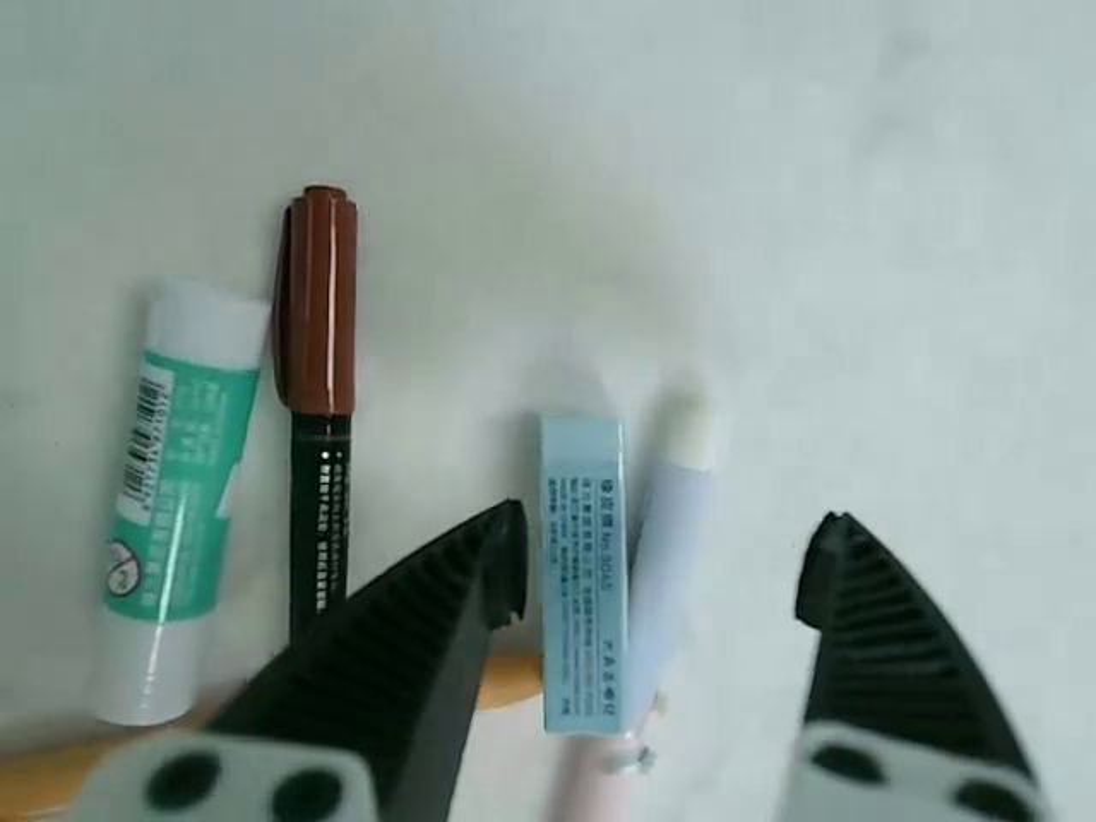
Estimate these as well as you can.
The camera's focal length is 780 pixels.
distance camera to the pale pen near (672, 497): 17.4 cm
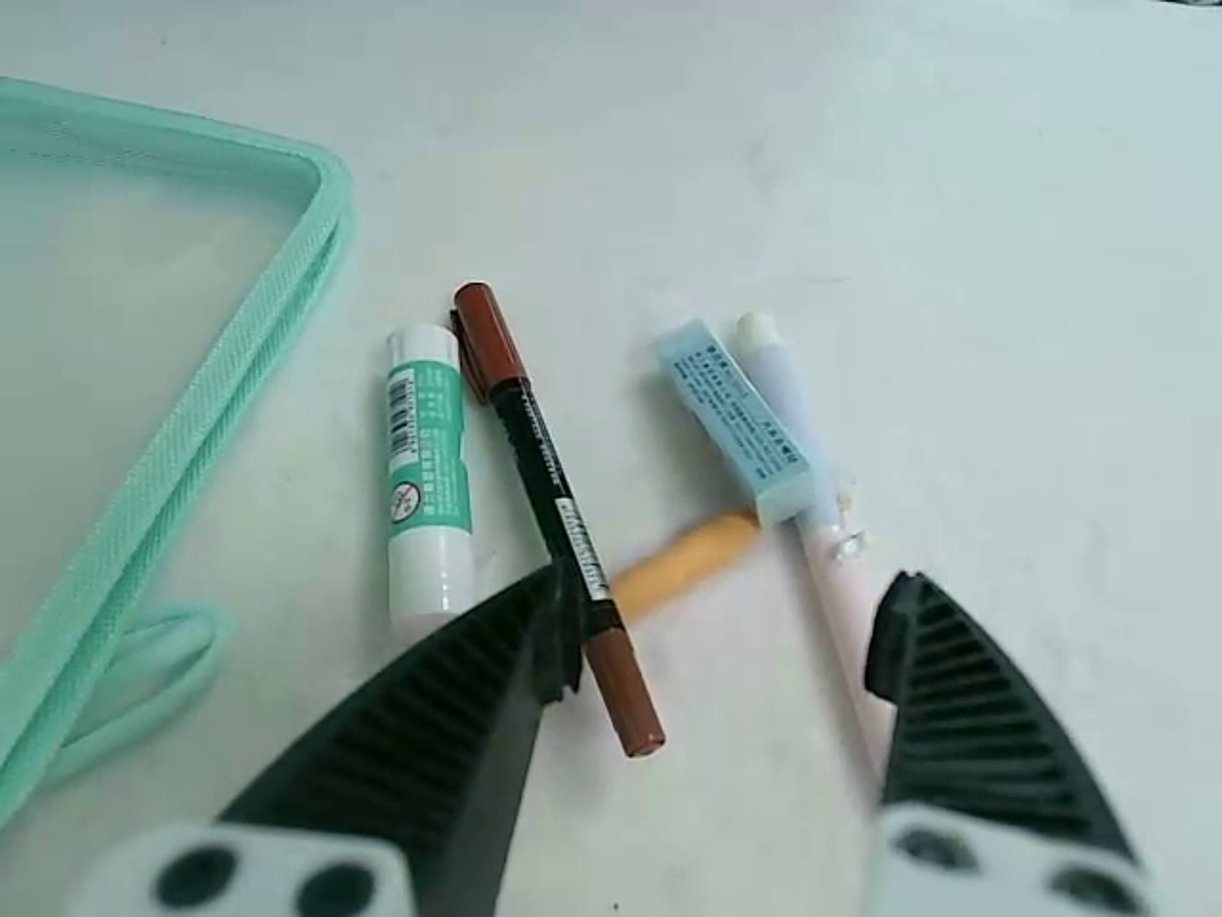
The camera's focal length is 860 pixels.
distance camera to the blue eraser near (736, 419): 19.9 cm
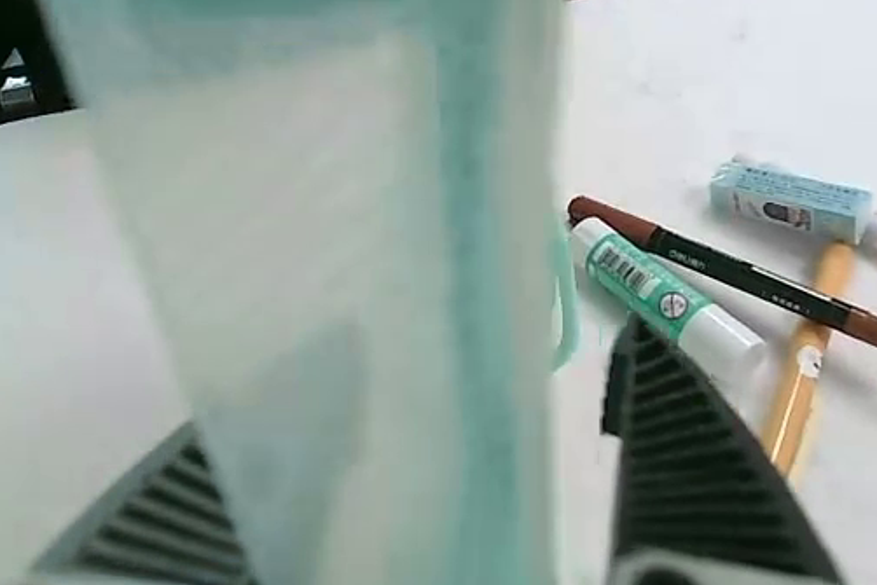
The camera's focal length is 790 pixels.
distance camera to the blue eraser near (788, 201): 29.3 cm
